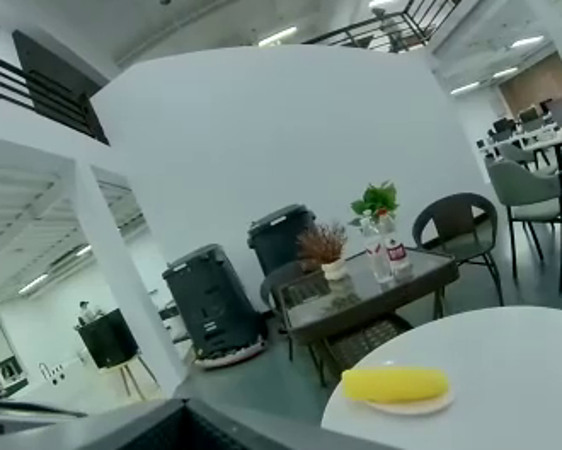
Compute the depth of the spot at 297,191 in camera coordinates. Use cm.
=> about 281.7 cm
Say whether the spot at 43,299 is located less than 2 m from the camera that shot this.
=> no
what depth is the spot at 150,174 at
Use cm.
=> about 281.1 cm
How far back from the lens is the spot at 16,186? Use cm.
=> about 182.0 cm
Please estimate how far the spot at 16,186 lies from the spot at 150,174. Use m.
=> about 1.556 m
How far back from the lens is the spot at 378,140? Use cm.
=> about 293.9 cm
